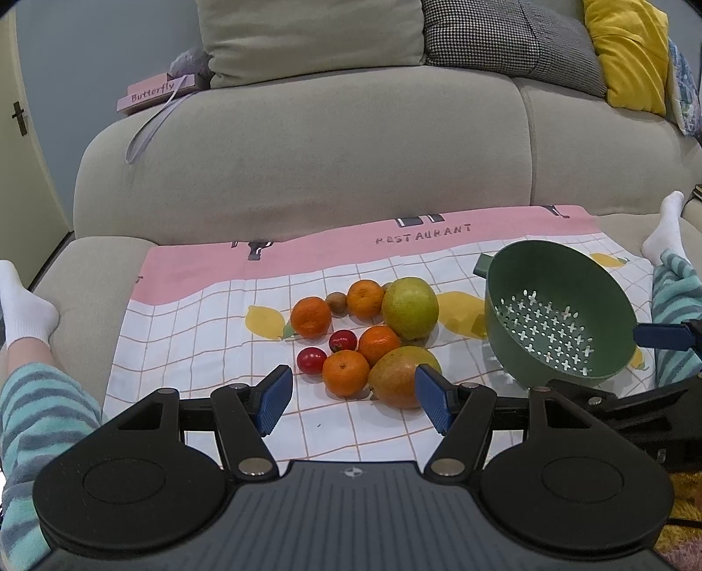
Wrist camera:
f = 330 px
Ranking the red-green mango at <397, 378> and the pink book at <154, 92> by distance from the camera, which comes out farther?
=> pink book
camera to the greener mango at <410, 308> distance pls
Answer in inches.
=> 13.5
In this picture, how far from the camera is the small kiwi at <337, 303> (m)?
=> 0.399
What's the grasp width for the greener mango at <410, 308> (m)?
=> 0.072
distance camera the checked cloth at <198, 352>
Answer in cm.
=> 37.9
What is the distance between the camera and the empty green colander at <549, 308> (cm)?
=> 38.8
